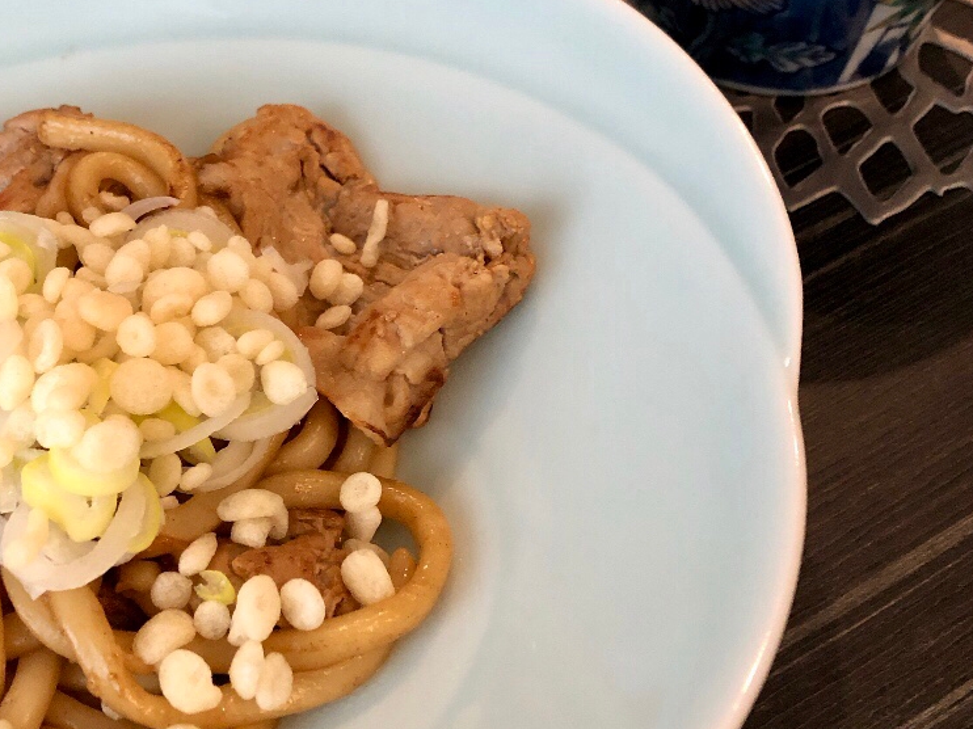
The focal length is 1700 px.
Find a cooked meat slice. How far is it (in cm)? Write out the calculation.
Position in the image: (407, 275)
Edges: (239, 125), (458, 353)
Apparent size = sqrt((458 - 239)**2 + (353 - 125)**2) = 316 px
Physical size ~ 6.0 cm
Distance from the camera = focal length * physical size / apparent size = 1700 * 6.0 / 316 = 32.3 cm
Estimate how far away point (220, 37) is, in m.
0.359
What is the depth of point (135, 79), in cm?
36.0
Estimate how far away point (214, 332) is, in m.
0.299
